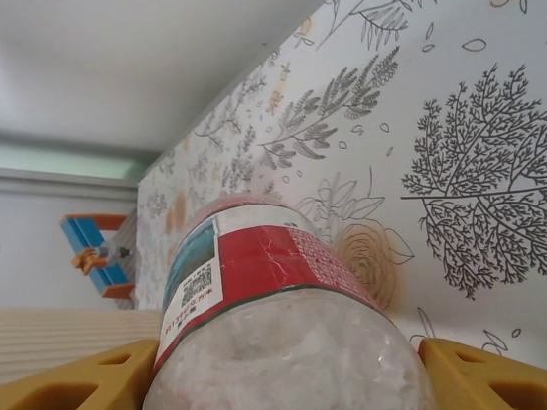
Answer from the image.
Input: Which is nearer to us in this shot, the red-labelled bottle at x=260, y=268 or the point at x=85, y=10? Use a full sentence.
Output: In this photo, of the red-labelled bottle at x=260, y=268 and the point at x=85, y=10, the one closer to the camera is the red-labelled bottle at x=260, y=268.
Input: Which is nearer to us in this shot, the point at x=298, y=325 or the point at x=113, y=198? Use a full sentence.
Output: In this photo, of the point at x=298, y=325 and the point at x=113, y=198, the one closer to the camera is the point at x=298, y=325.
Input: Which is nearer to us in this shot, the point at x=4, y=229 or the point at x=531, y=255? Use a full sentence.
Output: In this photo, of the point at x=4, y=229 and the point at x=531, y=255, the one closer to the camera is the point at x=531, y=255.
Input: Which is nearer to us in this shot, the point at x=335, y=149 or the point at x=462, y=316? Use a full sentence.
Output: In this photo, of the point at x=335, y=149 and the point at x=462, y=316, the one closer to the camera is the point at x=462, y=316.
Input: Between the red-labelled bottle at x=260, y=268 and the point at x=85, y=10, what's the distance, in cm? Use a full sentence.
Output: The distance from the red-labelled bottle at x=260, y=268 to the point at x=85, y=10 is 27.6 centimetres.
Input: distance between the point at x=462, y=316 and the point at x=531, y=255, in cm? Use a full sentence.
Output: The vector from the point at x=462, y=316 to the point at x=531, y=255 has a length of 2.7 centimetres.
